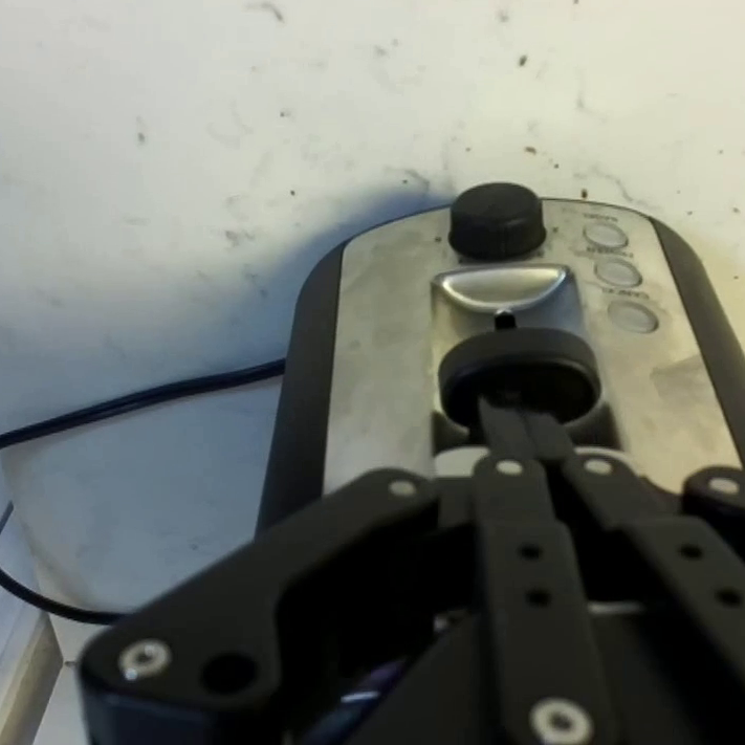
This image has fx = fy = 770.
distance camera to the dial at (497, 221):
21 cm
